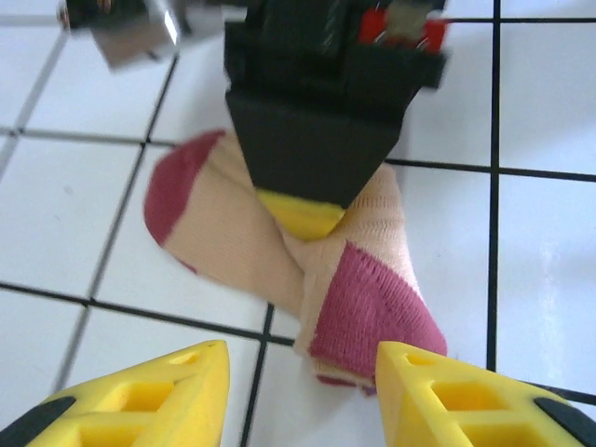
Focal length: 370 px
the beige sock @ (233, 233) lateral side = left
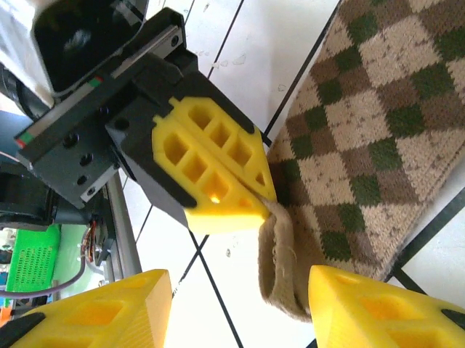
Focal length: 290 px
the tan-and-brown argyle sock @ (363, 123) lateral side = right
